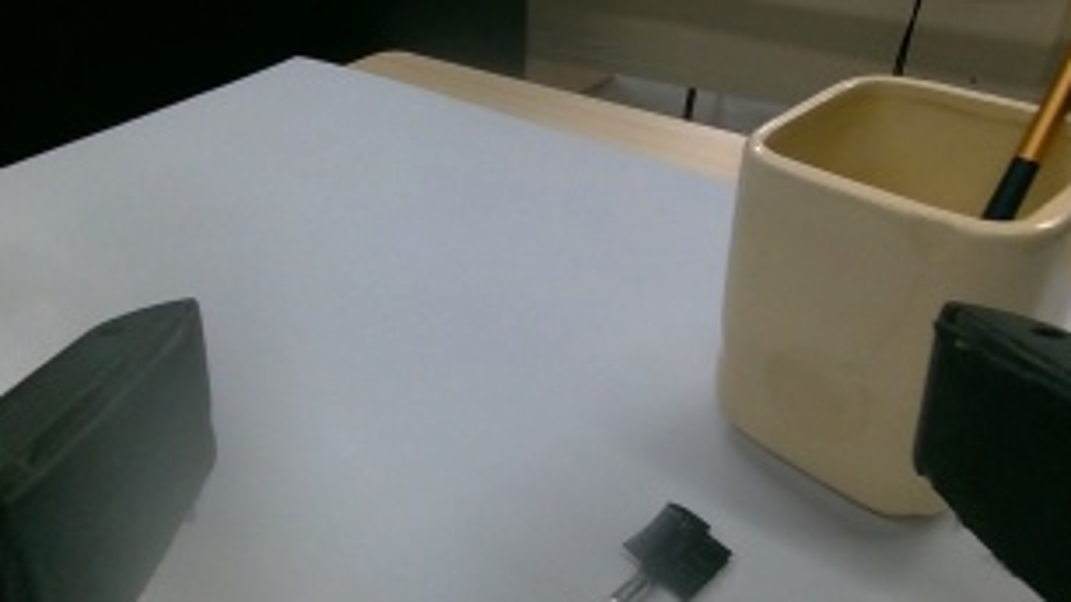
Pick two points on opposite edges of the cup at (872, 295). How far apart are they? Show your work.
Physical size ≈ 12.9 cm
Edges: (790, 460), (974, 94)
Size in pixels = √((974 - 790)² + (460 - 94)²) = 410 px
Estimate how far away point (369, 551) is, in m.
0.24
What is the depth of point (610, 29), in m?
1.69
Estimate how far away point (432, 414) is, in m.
0.29
